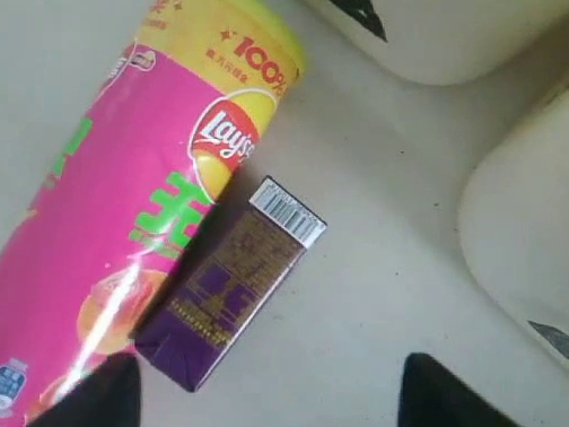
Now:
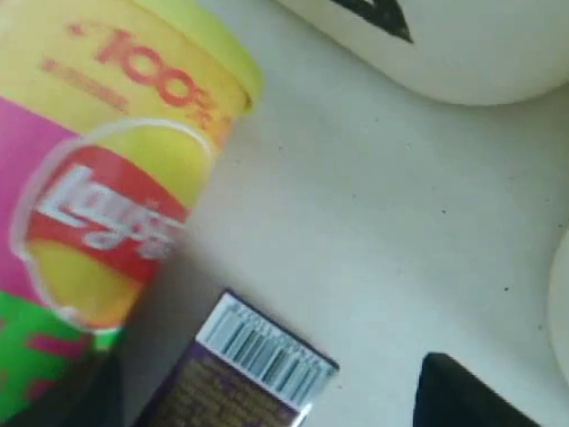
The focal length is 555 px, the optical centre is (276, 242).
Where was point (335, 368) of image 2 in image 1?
[325, 225]
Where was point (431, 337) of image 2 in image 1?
[385, 230]
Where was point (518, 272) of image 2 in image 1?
[443, 194]
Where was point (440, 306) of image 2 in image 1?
[392, 211]
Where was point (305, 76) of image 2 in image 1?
[320, 56]
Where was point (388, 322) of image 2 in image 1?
[359, 219]
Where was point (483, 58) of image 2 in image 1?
[427, 56]
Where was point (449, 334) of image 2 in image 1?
[396, 229]
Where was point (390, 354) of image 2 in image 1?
[358, 238]
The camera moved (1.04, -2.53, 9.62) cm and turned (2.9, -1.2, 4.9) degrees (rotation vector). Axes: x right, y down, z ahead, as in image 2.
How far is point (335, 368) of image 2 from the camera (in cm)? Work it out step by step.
Match in image 1: (325, 225)
Lens distortion: small
Corrected for the turn = (325, 225) rotated by (-2.9, 1.2, -4.9) degrees = (336, 248)
Shift in y = 248 - 368 = -120 px
Pixels from centre = 248 - 242 = 6 px
Depth = (focal length * move down - pixels from centre * move ahead) / shift = (555 * (-2.53) - 6 * 9.62) / (-120) = (-1404.15 - 57.72) / (-120) = -1461.87 / (-120) = 12.2 cm
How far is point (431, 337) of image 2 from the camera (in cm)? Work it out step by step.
Match in image 1: (385, 230)
Lens distortion: small
Corrected for the turn = (385, 230) rotated by (-2.9, 1.2, -4.9) degrees = (397, 248)
Shift in y = 248 - 337 = -89 px
Pixels from centre = 248 - 242 = 6 px
Depth = (focal length * move down - pixels from centre * move ahead) / shift = (555 * (-2.53) - 6 * 9.62) / (-89) = (-1404.15 - 57.72) / (-89) = -1461.87 / (-89) = 16.4 cm
